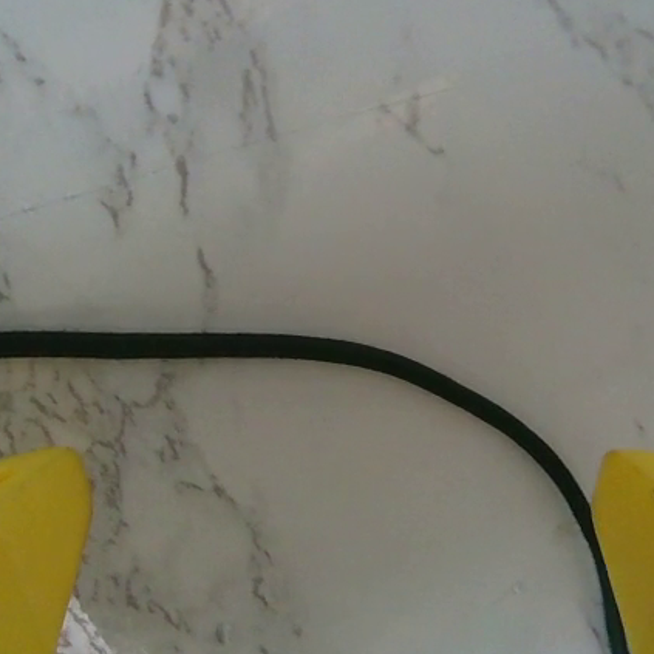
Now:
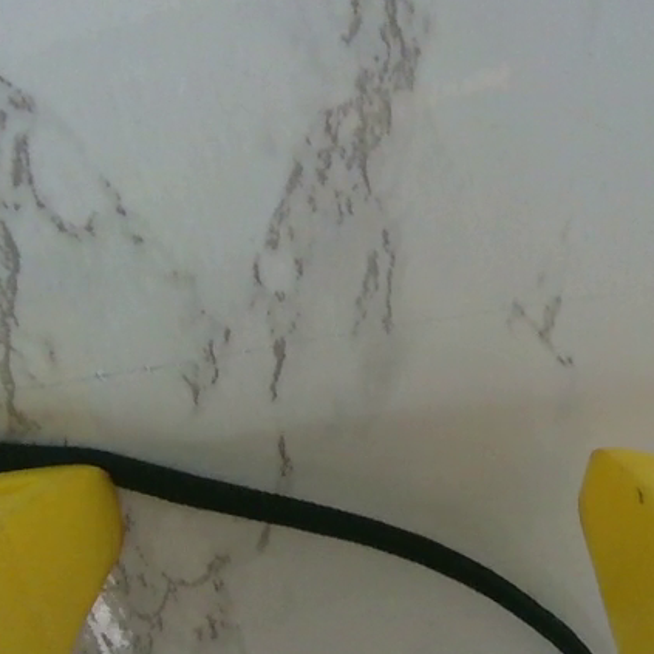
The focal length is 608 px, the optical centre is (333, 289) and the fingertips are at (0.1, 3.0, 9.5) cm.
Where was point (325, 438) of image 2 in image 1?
[238, 246]
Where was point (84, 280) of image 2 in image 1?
out of view
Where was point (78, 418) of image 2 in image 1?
[13, 252]
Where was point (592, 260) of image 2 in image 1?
[438, 57]
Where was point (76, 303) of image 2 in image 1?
out of view
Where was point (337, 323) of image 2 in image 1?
[228, 138]
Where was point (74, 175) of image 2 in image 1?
out of view
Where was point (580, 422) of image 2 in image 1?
[464, 206]
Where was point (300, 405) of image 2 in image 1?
[210, 217]
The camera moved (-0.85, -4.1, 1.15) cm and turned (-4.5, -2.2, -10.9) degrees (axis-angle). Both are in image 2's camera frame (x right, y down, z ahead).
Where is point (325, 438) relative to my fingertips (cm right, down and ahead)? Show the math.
Match in image 1: (238, 246)
Lens distortion: small
Corrected for the turn = (238, 246) rotated by (4.5, 2.2, 10.9) degrees = (275, 183)
Shift in y = 183 - 438 = -255 px
Pixels from centre = 183 - 289 = -106 px
Depth = (focal length * move down - pixels from centre * move ahead) / shift = (608 * (-4.1) - (-106) * 1.15) / (-255) = (-2492.8 - (-121.9)) / (-255) = -2370.9 / (-255) = 9.3 cm
Right of the camera = (x - centre x) * depth / focal length = (325 - 333) * 9.3 / 608 = -0.1 cm
Down from the camera = (y - centre y) * depth / focal length = (438 - 289) * 9.3 / 608 = 2.3 cm
From the fingertips = (right, down, depth) - fingertips = (-0.1, 2.3, 9.3) - (0.1, 3.0, 9.5) = (-0.2, -0.7, -0.2) cm
Would closing now pinch that exact spot? yes
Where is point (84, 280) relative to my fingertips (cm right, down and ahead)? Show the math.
Match in image 1: out of view, so can't triangulate
Depth: about 8.1 cm
Right of the camera = (x - centre x) * depth / focal length = (84 - 333) * 8.1 / 608 = -3.3 cm
Down from the camera = (y - centre y) * depth / focal length = (280 - 289) * 8.1 / 608 = -0.1 cm
From the fingertips = (right, down, depth) - fingertips = (-3.3, -0.1, 8.1) - (0.1, 3.0, 9.5) = (-3.4, -3.1, -1.4) cm
Would closing now pinch that exact spot? no
